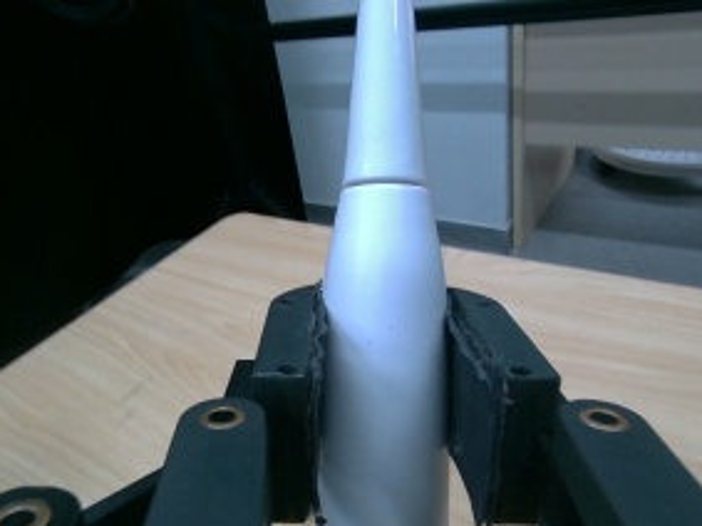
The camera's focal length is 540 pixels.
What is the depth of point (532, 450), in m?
0.07
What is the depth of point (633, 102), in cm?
116.3
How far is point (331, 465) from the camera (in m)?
0.09
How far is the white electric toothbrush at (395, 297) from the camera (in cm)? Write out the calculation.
Real size ≈ 2.1 cm
Opposite edges: (326, 297), (445, 297)
Size in pixels = 445 − 326 = 119 px
Distance = focal length × real size ÷ size in pixels = 540 × 2.1 ÷ 119 = 9.5 cm
